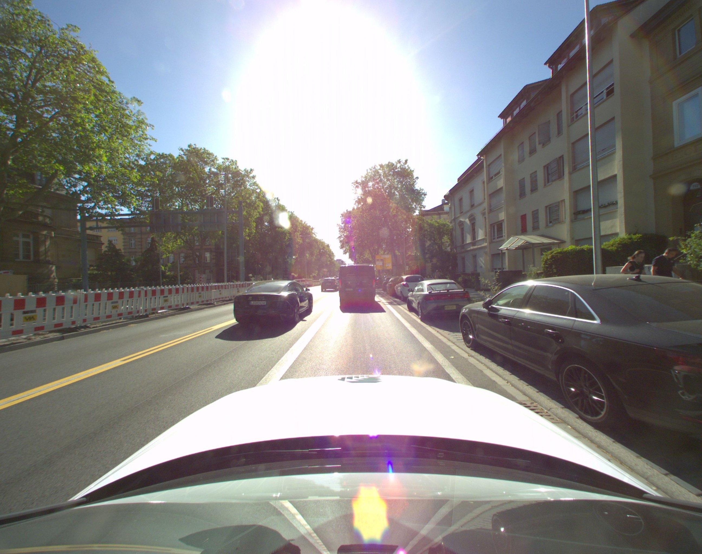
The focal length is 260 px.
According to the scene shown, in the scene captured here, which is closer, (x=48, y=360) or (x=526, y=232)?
(x=48, y=360)

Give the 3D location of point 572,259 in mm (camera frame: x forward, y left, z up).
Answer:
(11431, -9408, 710)

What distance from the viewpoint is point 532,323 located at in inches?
135

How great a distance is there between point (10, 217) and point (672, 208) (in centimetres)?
3530

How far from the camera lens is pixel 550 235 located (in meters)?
18.1

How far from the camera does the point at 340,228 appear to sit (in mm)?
57804

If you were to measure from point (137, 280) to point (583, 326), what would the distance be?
3934 centimetres

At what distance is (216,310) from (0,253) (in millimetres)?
15037

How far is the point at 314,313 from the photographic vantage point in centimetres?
1086

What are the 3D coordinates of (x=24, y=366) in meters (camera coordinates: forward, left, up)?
(4.72, 5.96, -1.61)

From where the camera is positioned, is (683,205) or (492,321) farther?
(683,205)

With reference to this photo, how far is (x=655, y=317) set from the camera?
2338 millimetres

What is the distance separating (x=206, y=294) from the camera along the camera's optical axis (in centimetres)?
1338

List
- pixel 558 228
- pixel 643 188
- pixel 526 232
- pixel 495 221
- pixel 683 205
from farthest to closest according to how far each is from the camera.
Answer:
pixel 495 221 > pixel 526 232 > pixel 558 228 > pixel 643 188 > pixel 683 205

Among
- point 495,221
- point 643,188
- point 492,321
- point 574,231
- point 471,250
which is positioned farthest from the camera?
point 471,250

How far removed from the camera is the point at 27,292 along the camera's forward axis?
13.4 m

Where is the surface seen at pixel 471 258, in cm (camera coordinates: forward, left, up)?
(3106, -1371, 201)

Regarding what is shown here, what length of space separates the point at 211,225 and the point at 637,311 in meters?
23.7

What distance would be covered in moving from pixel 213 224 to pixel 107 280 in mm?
15852

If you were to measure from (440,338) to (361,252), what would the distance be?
156ft

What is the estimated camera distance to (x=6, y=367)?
462 centimetres

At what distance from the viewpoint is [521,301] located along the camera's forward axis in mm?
3779

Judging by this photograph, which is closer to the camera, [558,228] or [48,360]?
[48,360]
